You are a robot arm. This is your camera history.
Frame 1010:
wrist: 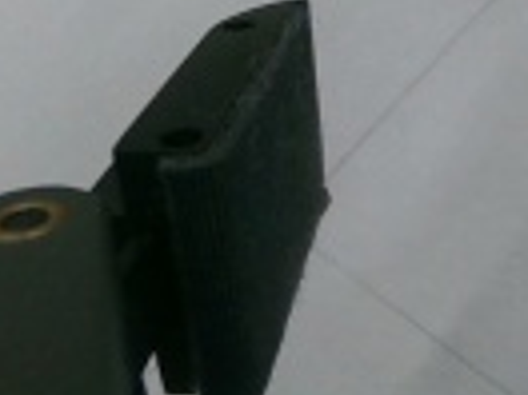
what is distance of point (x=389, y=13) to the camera about 18.8 centimetres
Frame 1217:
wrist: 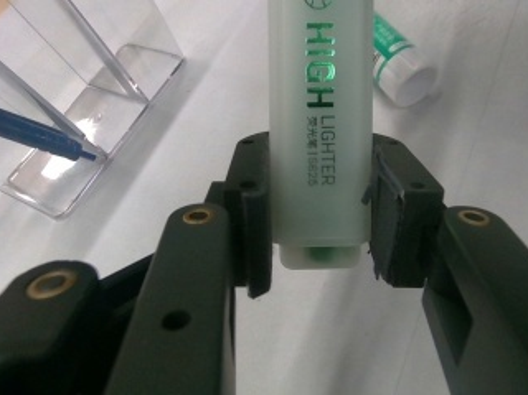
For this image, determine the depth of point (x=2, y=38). about 14.9 centimetres
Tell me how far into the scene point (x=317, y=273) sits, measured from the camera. about 15.2 centimetres
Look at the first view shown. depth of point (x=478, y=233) about 16.3 centimetres
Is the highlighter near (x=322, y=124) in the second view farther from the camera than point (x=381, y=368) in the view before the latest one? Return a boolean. false
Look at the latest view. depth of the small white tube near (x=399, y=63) about 16.0 centimetres
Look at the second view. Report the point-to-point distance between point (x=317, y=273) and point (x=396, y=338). about 4.0 centimetres
